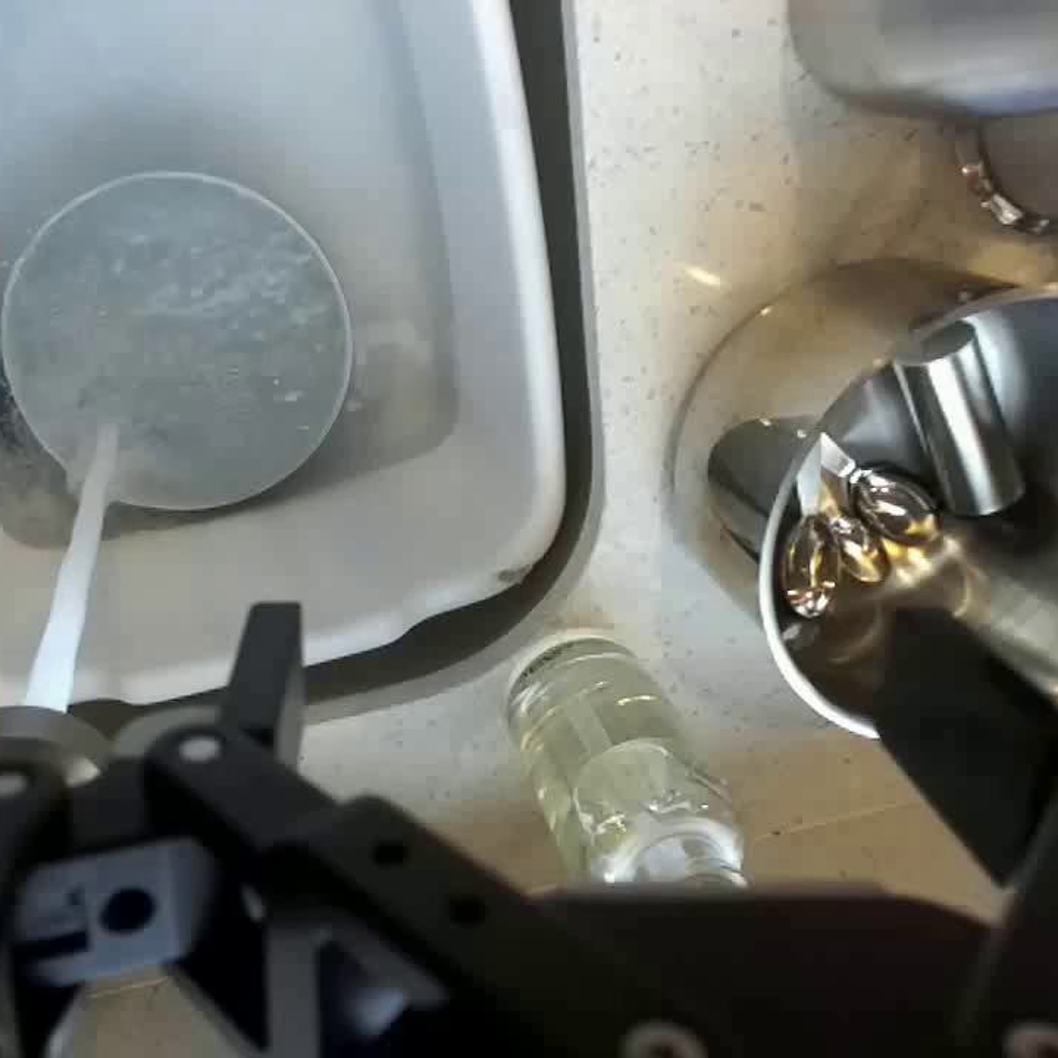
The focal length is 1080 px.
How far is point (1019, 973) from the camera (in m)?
0.077
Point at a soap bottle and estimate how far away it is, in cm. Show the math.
Position in the image: (614, 766)
Opposite edges: (538, 810), (686, 742)
Apparent span = sqrt((686 - 538)^2 + (810 - 742)^2) = 163 px
Real span ≈ 6.5 cm
Distance = focal length * real span / apparent span = 1080 * 6.5 / 163 = 43.1 cm
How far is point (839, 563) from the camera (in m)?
0.472
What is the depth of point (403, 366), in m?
0.606
